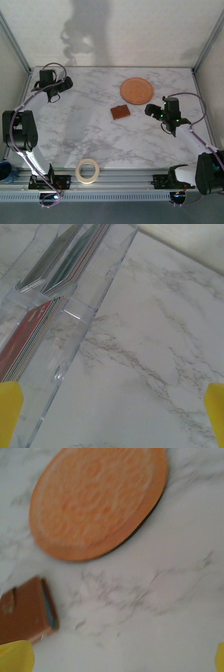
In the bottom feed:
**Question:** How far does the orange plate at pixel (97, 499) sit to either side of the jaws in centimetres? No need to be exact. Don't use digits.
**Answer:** four centimetres to the left

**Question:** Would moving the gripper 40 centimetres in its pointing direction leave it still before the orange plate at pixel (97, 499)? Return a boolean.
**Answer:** false

